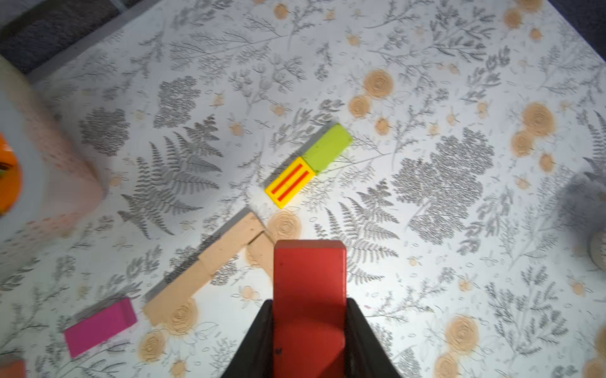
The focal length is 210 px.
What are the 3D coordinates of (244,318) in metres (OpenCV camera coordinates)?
(-0.070, 0.139, 0.241)

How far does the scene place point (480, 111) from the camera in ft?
0.93

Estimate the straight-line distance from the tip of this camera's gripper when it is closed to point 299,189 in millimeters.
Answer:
160

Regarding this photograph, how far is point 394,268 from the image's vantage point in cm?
25.3

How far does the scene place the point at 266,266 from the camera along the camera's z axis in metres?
0.24

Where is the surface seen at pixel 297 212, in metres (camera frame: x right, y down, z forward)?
(-0.010, 0.028, 0.258)

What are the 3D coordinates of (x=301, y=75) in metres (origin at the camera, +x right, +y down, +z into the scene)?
(-0.006, -0.138, 0.280)

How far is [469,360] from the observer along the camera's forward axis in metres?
0.24

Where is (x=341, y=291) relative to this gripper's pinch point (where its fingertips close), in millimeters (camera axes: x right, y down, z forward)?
(14, -12, -13)

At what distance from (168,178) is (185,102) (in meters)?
0.09

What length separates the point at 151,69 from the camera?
274 millimetres

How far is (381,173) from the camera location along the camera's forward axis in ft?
0.87

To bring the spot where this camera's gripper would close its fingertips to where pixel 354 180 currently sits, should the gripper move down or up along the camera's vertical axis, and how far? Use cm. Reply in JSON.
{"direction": "up", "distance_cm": 5.9}

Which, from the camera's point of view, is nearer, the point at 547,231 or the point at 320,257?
the point at 320,257

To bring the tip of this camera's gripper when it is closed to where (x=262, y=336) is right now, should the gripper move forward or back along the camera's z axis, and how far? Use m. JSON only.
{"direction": "back", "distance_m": 0.024}

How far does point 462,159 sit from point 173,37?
407mm

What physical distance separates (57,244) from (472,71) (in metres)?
0.56

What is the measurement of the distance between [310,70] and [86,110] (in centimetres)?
28.5

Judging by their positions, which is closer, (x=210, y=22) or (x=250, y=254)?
(x=250, y=254)

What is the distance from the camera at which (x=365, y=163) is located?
26.8cm

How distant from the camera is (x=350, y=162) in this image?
0.27 m

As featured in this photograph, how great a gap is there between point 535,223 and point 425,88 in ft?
0.69

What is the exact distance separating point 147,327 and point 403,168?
34.6cm

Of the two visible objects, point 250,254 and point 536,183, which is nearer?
point 250,254

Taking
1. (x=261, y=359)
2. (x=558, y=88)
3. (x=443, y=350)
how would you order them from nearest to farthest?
1. (x=261, y=359)
2. (x=443, y=350)
3. (x=558, y=88)

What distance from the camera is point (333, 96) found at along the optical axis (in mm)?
278

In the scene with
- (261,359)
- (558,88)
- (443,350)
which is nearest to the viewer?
(261,359)
